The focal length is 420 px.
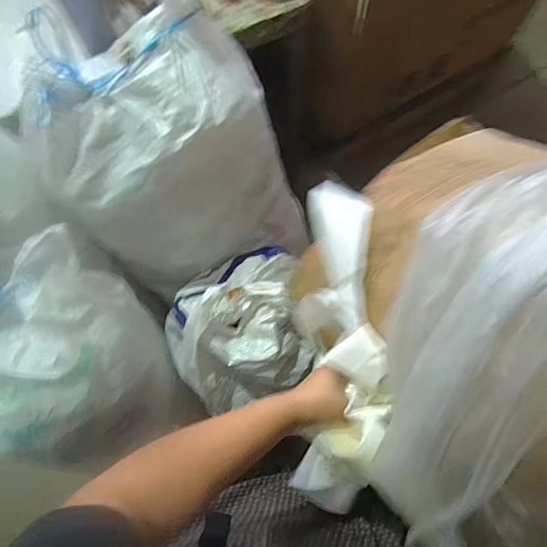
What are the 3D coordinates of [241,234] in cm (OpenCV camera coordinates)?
(-6.9, -7.8, 92.0)

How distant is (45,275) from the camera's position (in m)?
0.645

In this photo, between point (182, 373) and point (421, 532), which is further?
point (182, 373)

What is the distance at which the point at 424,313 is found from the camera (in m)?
0.375

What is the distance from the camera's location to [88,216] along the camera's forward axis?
0.729 meters

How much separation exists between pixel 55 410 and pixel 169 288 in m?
0.387

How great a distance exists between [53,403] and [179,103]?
1.685 ft

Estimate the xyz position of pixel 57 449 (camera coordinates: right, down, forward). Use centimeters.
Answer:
(-38.8, 31.8, 71.5)

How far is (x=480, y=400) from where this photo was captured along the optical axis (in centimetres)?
30.8

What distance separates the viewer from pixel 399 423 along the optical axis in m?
0.389

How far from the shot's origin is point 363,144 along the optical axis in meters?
1.390

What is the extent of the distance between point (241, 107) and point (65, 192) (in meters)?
0.327

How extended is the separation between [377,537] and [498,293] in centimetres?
51.4

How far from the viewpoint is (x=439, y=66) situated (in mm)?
1261

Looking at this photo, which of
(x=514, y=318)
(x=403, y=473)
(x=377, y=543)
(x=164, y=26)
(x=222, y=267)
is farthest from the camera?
(x=222, y=267)

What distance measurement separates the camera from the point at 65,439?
2.299 ft

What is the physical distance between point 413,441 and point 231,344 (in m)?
0.485

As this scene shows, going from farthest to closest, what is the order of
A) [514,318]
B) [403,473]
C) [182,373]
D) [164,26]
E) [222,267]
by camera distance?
[222,267]
[182,373]
[164,26]
[403,473]
[514,318]

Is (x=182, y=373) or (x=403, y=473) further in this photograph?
(x=182, y=373)

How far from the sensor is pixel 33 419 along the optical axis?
643 mm

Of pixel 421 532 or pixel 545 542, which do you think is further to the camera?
pixel 421 532

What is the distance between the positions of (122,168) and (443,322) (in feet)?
1.856

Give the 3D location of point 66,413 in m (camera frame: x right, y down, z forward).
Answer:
(-0.335, 0.229, 0.651)
